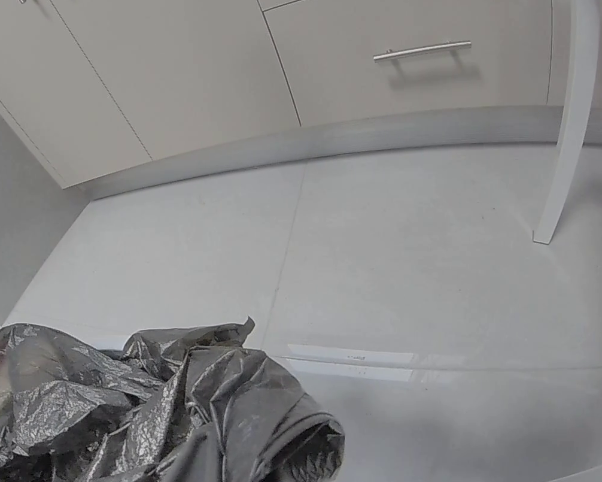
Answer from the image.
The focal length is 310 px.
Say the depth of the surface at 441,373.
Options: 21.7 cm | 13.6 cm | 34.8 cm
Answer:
34.8 cm
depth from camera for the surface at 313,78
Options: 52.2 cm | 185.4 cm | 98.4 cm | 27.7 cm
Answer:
52.2 cm
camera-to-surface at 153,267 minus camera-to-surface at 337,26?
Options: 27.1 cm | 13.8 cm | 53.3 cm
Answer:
13.8 cm
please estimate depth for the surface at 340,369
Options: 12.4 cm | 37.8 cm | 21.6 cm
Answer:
37.8 cm
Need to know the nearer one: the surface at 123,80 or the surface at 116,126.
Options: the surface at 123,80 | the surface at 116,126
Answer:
the surface at 123,80
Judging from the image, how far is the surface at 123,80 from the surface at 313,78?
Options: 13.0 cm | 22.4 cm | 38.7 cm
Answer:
38.7 cm
